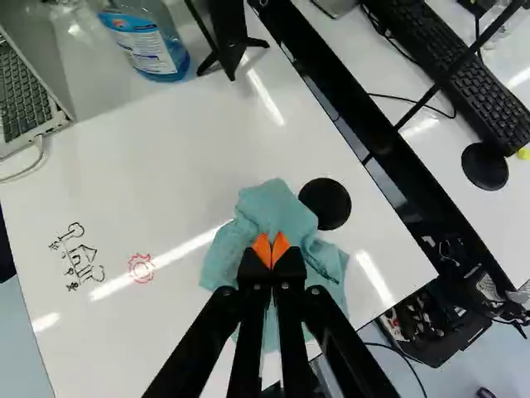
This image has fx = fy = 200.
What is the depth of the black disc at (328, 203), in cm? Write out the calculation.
Real span ~ 9.2 cm
Edges: (312, 179), (342, 225)
Span in the image = sqrt((342 - 312)**2 + (225 - 179)**2) = 55 px
Depth = focal length * real span / span in the image = 200 * 9.2 / 55 = 33.5 cm
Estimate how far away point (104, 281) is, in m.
0.30
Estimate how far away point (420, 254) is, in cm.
31.7
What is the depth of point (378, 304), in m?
0.30
